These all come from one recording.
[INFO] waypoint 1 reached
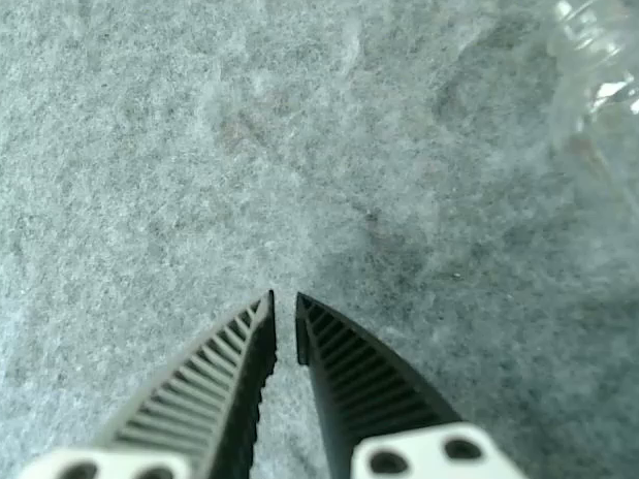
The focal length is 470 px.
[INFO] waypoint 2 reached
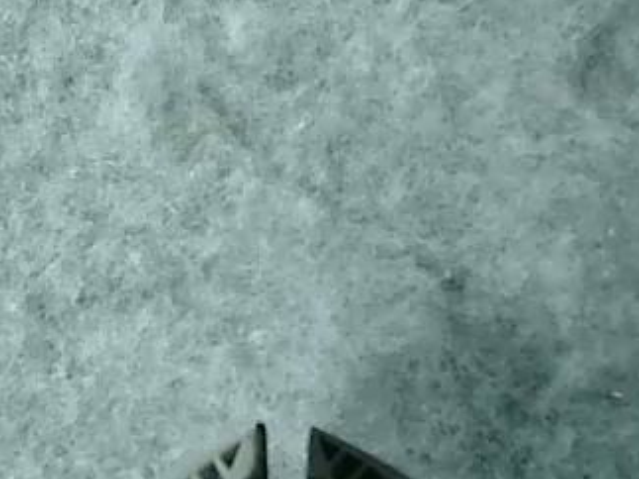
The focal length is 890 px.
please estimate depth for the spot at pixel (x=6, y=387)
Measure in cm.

15.7

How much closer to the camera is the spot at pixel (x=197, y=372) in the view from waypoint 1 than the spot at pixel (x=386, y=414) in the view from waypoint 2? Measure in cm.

3.8

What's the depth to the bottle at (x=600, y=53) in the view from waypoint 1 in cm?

12.6

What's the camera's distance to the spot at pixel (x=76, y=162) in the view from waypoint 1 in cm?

17.1

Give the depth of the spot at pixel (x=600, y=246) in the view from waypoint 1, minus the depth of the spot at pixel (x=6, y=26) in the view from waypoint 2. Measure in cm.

-5.6

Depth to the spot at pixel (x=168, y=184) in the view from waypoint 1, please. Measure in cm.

15.8

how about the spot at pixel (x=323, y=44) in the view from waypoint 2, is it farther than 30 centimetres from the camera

No.

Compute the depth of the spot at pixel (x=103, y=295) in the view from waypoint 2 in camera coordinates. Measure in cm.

15.5

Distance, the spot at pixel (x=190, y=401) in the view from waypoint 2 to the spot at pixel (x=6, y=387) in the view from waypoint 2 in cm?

3.6

